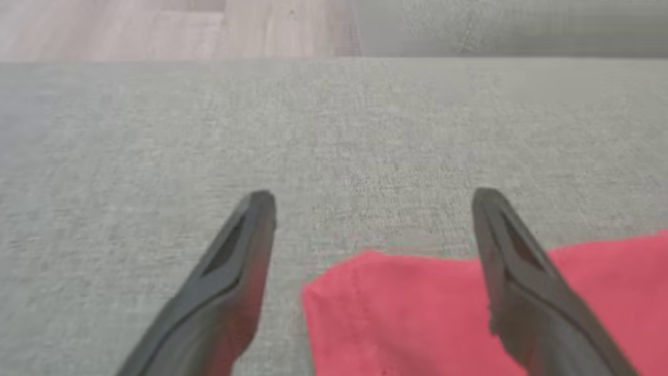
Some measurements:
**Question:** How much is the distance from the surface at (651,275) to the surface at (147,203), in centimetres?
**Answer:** Best guess: 17.7 centimetres.

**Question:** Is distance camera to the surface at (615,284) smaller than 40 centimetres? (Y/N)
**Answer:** Y.

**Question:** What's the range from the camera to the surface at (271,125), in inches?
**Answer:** Somewhere near 8.9 inches.

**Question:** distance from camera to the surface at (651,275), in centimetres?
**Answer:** Somewhere near 15.8 centimetres.

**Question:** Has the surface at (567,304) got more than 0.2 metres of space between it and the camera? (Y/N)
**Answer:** N.

